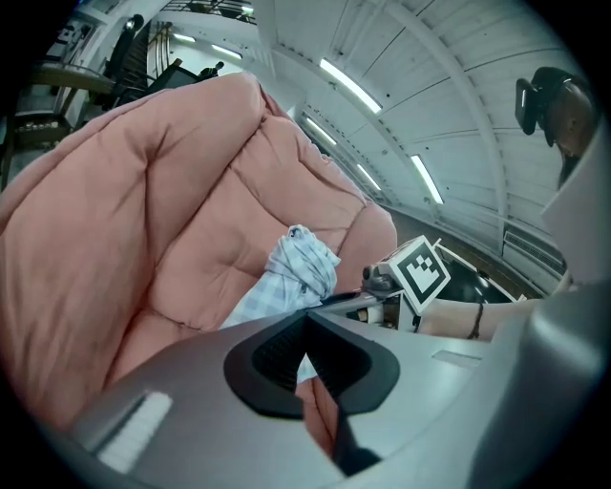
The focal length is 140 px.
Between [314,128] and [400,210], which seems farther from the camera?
[400,210]

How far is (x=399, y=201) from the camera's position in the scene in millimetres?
4649

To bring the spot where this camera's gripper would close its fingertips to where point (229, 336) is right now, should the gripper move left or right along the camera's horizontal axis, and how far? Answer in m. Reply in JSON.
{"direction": "left", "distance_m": 0.051}

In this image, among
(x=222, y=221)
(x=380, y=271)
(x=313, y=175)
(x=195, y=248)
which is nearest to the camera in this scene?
(x=380, y=271)

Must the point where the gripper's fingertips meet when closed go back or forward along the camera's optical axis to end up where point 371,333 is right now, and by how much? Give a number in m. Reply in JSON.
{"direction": "back", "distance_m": 0.040}

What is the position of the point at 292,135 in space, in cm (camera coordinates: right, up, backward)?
(-3.0, 25.8, -29.4)

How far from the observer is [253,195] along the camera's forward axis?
294mm

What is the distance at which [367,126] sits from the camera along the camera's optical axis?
8.915 feet

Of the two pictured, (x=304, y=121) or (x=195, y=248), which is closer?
(x=195, y=248)

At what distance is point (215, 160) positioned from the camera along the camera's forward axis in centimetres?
20.6

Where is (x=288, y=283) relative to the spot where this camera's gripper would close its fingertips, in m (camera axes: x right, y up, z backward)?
(-0.026, 0.010, -0.042)

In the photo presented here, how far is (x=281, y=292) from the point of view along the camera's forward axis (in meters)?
0.146

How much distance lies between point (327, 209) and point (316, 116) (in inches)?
203.84

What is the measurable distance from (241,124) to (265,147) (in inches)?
2.82

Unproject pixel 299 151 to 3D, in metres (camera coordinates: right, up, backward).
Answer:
(-0.014, 0.221, -0.309)

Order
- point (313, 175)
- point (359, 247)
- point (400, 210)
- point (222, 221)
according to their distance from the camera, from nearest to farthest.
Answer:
point (222, 221), point (313, 175), point (359, 247), point (400, 210)

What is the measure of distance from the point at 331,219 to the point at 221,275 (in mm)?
295

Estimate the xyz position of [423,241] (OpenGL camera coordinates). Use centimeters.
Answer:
(13.8, 0.3, -14.1)

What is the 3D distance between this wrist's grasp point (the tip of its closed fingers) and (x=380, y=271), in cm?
11.9

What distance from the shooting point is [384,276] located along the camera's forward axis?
6.44 inches

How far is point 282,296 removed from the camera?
145 millimetres

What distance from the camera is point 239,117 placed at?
8.17 inches

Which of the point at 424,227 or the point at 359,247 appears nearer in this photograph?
the point at 359,247

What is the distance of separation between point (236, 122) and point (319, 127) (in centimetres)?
496.6

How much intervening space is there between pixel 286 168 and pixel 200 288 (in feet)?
0.999

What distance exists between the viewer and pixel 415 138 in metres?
1.970

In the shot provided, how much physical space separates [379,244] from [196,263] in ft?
1.469
